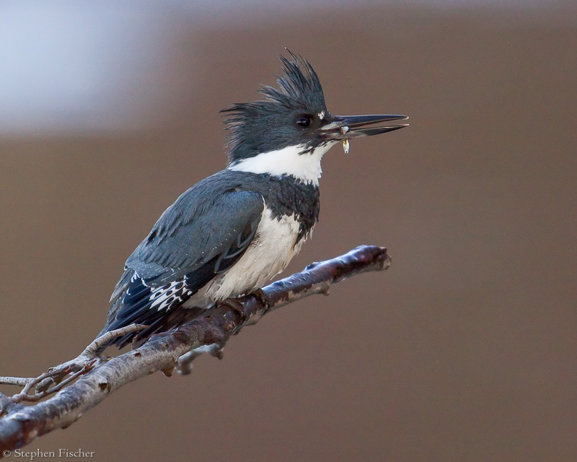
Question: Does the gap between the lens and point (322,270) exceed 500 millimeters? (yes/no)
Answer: Yes

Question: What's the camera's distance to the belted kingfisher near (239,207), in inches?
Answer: 24.4 inches

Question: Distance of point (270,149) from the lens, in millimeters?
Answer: 661 millimeters

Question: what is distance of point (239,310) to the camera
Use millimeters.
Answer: 624 millimeters

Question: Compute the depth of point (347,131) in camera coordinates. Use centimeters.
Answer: 65.8 centimeters

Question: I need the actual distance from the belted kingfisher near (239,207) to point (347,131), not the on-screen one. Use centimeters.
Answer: 10.0 centimeters

